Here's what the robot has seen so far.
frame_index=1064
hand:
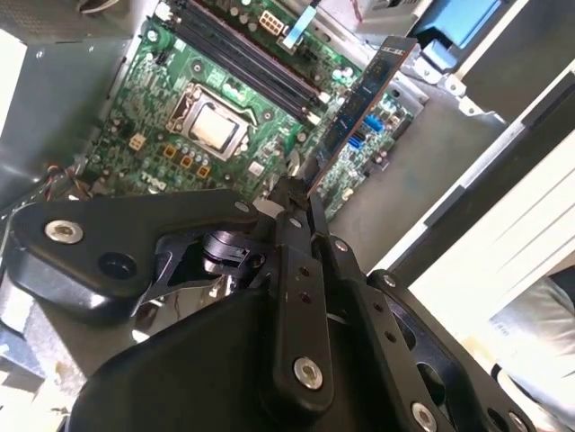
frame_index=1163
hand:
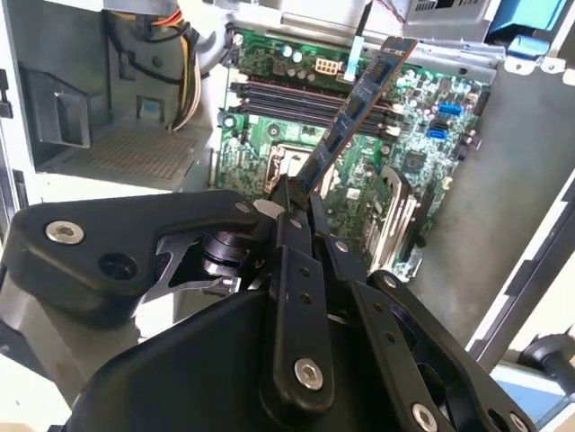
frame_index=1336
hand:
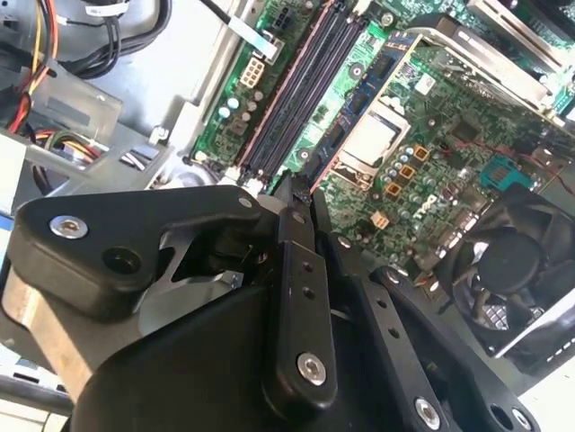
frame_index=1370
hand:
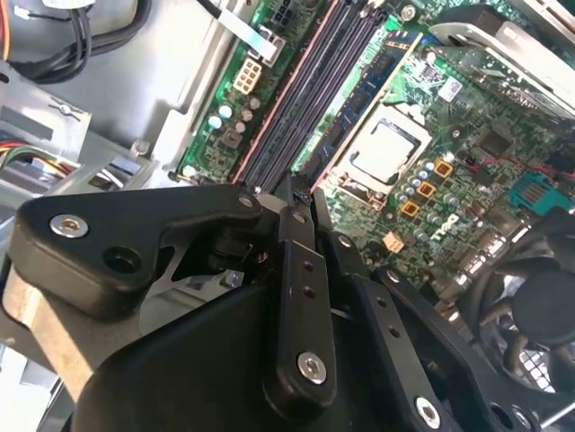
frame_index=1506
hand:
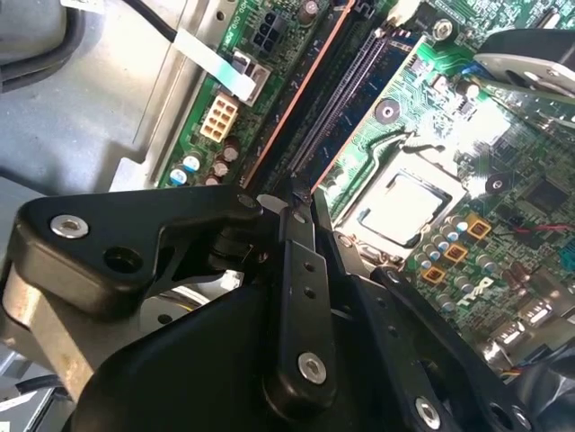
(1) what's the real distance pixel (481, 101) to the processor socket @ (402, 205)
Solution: 6.1 cm
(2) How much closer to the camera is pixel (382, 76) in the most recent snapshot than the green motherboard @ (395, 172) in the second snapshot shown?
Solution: 17.5 cm
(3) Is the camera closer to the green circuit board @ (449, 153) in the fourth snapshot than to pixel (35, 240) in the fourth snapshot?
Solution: No
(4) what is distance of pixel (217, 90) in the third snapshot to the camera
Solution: 27.8 cm
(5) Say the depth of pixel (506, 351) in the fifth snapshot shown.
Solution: 24.1 cm
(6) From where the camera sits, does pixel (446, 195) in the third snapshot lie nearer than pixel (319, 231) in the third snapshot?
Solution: No
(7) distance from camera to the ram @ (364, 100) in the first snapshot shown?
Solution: 14.7 cm
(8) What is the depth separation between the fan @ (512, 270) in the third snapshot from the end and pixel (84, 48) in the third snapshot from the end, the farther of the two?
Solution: 3.8 cm
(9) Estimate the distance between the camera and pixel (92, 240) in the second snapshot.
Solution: 7.0 cm
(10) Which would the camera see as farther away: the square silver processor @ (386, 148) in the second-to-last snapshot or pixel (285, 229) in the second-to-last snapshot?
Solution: The square silver processor @ (386, 148) in the second-to-last snapshot
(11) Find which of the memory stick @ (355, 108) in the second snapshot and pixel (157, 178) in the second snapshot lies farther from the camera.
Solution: Pixel (157, 178) in the second snapshot
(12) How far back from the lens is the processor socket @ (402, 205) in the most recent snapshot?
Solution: 18.8 cm
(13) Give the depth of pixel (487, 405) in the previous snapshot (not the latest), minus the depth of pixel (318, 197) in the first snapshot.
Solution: -7.8 cm
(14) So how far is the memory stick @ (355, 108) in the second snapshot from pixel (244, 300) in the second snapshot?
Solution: 10.5 cm
